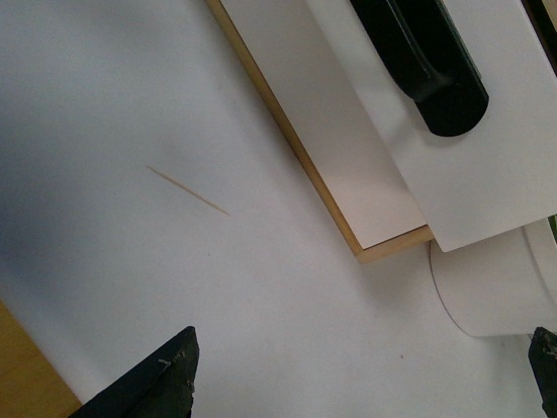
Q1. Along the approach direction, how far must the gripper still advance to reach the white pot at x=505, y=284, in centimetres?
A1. 24.2

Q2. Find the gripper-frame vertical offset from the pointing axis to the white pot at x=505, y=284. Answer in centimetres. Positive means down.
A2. 15.5

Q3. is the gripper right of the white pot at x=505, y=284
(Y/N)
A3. N

